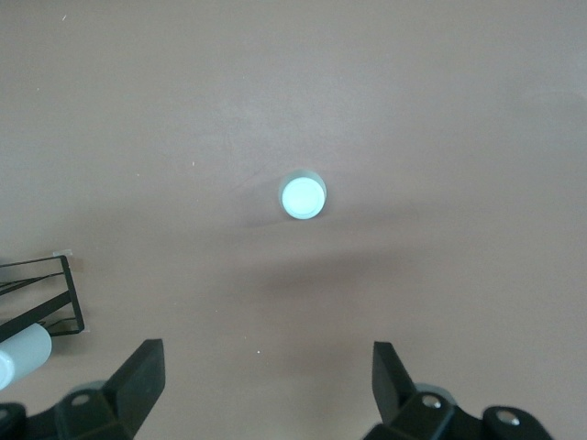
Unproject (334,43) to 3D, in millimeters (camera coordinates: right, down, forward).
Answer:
(56, -260, 515)

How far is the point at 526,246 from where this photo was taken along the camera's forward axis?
1.848 ft

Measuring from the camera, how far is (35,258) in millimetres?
567

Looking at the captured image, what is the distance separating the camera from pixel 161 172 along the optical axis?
0.546 m

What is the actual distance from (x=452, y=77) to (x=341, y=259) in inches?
12.65

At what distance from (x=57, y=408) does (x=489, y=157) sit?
592mm

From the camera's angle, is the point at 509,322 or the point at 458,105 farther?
the point at 509,322

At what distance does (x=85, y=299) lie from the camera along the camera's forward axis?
578 millimetres

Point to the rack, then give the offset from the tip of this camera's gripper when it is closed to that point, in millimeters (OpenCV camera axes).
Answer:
(55,302), offset (-341, 60, 351)

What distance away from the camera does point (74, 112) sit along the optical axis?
20.90 inches

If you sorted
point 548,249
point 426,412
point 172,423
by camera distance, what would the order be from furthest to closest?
point 172,423, point 548,249, point 426,412

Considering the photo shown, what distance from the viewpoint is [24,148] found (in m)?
0.540

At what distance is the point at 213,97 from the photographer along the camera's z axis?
52.8 cm

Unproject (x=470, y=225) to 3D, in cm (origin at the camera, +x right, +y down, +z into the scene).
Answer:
(27.7, 0.7, 55.8)

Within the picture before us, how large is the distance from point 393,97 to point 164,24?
0.352 meters

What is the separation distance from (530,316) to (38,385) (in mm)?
839

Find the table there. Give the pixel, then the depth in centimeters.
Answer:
(268, 367), 59.8 centimeters

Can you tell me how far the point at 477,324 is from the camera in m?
0.585

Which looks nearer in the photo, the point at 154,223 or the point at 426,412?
the point at 426,412
